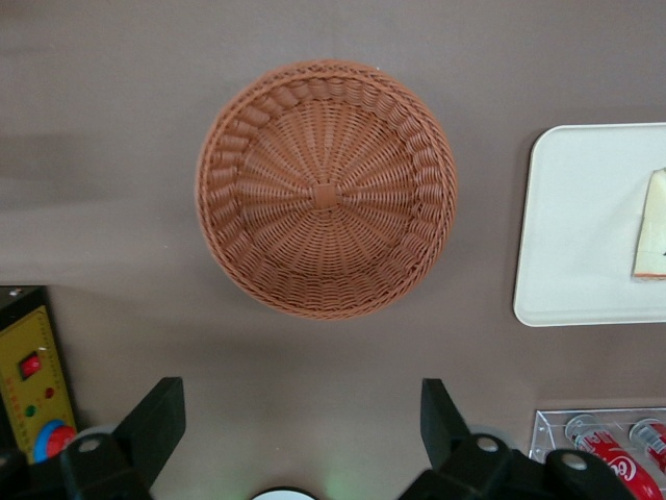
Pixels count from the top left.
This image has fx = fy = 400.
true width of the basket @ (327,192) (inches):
11.3
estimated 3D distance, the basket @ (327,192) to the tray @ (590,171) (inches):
12.9
